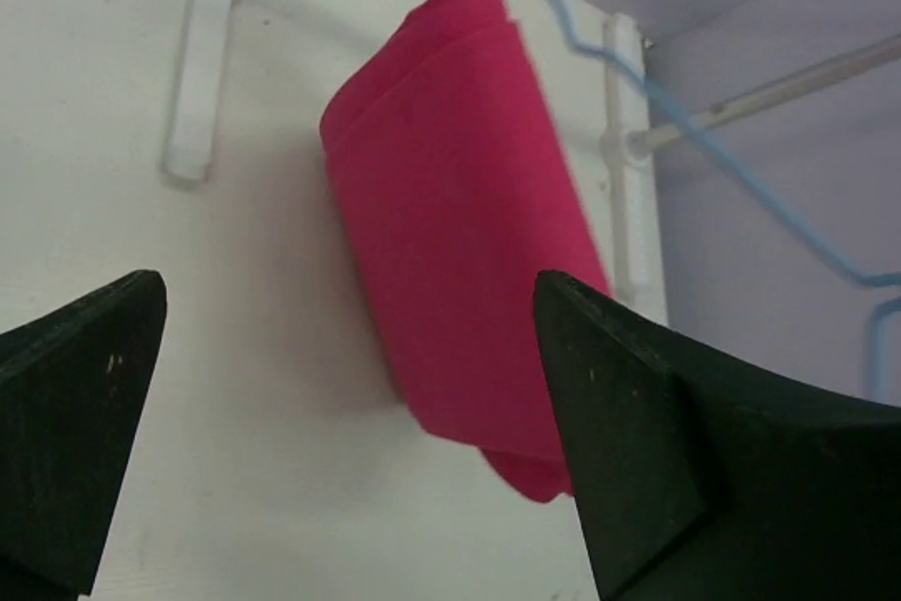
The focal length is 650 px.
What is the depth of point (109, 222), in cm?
43.7
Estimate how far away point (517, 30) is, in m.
0.326
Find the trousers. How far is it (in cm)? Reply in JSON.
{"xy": [462, 222], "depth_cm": 35.2}
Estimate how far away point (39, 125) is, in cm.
42.7
